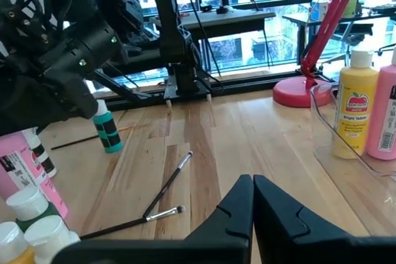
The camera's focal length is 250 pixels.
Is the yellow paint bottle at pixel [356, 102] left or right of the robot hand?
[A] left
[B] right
B
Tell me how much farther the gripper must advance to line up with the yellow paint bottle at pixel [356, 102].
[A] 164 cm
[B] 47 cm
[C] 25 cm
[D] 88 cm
C
